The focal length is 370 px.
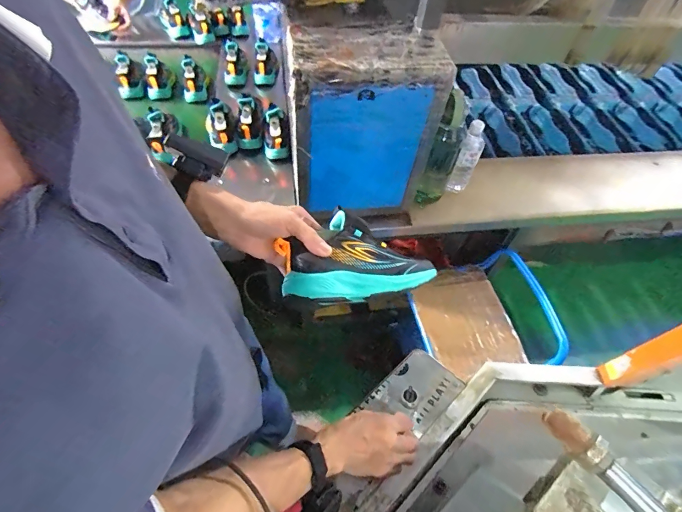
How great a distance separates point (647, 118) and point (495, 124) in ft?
2.112

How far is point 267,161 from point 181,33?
800mm

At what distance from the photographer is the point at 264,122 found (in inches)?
42.40

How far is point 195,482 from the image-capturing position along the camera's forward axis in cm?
35.8

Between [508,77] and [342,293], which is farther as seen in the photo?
[508,77]

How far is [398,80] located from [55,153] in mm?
635

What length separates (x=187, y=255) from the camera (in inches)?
12.48

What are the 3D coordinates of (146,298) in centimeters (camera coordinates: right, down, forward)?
(-12.1, 2.7, 22.7)

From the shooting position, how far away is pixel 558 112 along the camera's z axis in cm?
148.7

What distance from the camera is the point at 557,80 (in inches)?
62.76

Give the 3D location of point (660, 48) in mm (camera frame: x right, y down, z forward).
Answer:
(787, -510, 900)

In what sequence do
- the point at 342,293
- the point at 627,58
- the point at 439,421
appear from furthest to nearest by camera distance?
the point at 627,58, the point at 439,421, the point at 342,293

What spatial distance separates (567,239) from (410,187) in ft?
2.423

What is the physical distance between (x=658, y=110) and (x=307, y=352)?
172.0 cm

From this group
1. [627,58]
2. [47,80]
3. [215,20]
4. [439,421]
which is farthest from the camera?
[215,20]

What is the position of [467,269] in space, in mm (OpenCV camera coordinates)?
(414, 44, 1195)

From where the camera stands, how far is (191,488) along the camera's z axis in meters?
0.351

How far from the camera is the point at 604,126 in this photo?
1460 millimetres

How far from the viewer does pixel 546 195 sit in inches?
42.17

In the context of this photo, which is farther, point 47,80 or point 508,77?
point 508,77

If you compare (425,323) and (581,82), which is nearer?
(425,323)

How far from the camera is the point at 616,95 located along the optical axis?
5.043 ft

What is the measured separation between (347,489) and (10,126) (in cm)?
56.6
